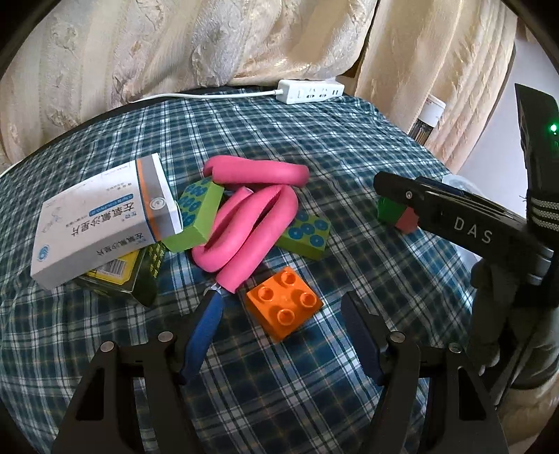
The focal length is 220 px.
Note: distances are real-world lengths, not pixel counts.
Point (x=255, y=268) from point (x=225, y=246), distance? 2.3 centimetres.
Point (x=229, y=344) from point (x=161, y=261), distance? 7.0 centimetres.
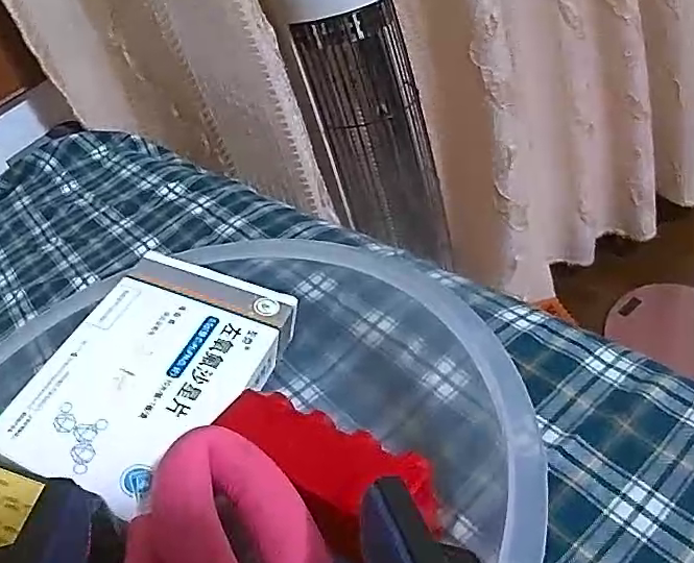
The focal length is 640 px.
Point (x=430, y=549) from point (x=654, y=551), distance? 8.2 centimetres.
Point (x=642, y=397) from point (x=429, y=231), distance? 59.1 centimetres.
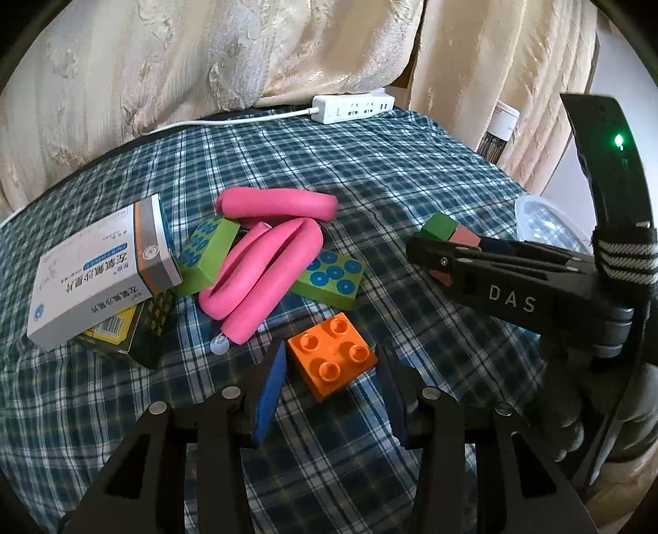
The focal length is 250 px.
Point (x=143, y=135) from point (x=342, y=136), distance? 34.0 centimetres.
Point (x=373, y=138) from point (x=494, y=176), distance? 20.2 centimetres.
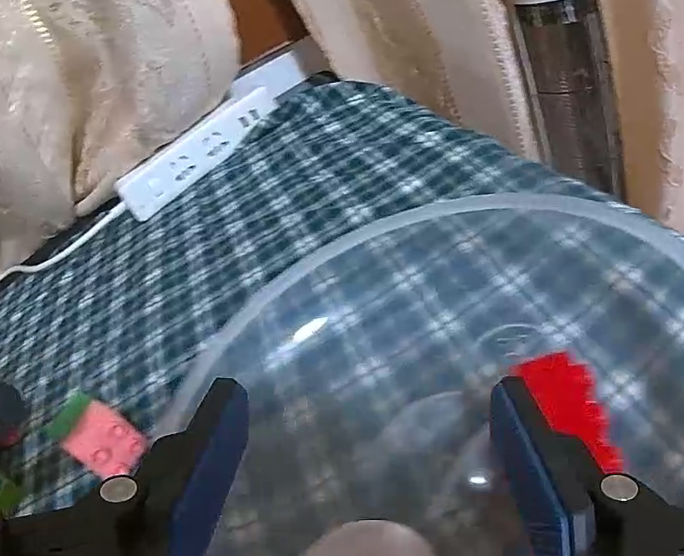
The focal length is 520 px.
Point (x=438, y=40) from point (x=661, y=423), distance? 46.8 centimetres.
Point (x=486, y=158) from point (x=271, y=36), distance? 37.9 centimetres.
